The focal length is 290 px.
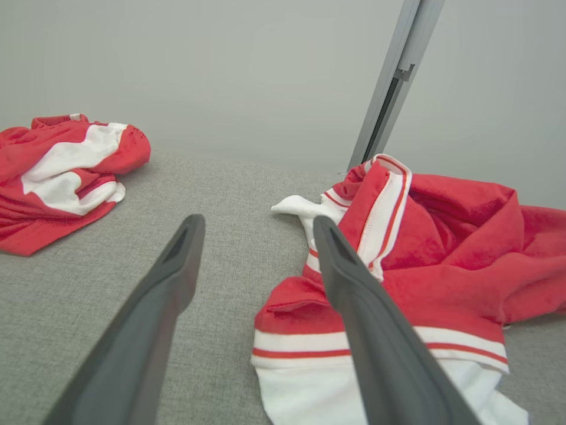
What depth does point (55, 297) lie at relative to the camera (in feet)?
0.581

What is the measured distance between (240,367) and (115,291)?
9.8 centimetres

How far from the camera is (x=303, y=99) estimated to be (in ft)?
2.086

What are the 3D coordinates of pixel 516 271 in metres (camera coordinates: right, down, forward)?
(0.158, 0.040, 0.199)

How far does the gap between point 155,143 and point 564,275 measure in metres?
0.737

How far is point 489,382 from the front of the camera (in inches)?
6.58

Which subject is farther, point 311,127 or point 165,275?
point 311,127

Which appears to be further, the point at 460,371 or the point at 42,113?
the point at 42,113

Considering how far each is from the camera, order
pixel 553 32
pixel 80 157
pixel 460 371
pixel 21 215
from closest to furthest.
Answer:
pixel 460 371 → pixel 21 215 → pixel 80 157 → pixel 553 32

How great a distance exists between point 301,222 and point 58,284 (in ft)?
0.656

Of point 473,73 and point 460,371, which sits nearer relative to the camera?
point 460,371

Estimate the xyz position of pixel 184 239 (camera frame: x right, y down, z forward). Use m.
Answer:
(-0.029, 0.008, 0.086)

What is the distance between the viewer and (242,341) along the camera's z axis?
17.7 cm

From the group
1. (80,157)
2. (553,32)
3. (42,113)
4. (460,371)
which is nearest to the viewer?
(460,371)

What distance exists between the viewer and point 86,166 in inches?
9.73

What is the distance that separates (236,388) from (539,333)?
22.8 cm

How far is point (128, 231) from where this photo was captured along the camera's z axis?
0.235m

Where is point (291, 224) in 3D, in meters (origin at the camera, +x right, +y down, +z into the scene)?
(0.008, 0.011, 0.281)

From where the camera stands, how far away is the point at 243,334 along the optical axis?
18.0 centimetres

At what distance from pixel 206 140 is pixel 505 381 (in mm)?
664

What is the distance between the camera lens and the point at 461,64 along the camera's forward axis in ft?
1.972

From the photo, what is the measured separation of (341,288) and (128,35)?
70.1 cm

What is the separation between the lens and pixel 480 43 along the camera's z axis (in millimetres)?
577
